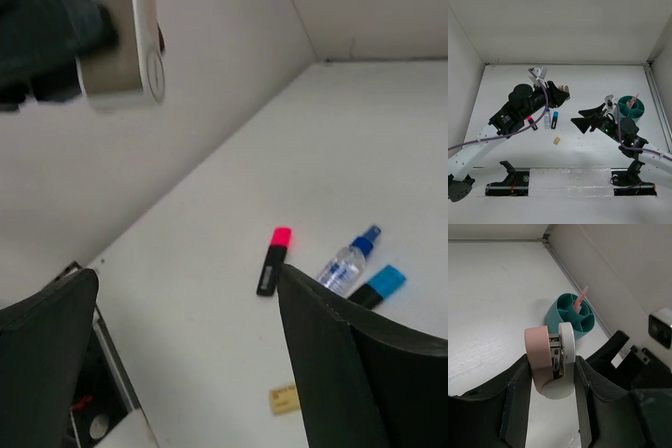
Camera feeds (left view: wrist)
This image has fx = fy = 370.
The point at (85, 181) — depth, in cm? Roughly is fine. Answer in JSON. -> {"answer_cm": 74}
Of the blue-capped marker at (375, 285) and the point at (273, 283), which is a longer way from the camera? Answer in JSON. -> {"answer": "point at (273, 283)"}
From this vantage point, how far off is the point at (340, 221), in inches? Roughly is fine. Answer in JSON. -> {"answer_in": 20}
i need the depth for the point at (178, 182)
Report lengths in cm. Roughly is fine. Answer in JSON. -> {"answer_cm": 84}
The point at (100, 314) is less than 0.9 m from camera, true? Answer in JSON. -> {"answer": true}
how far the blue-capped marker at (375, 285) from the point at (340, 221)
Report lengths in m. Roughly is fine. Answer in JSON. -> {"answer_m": 0.12}
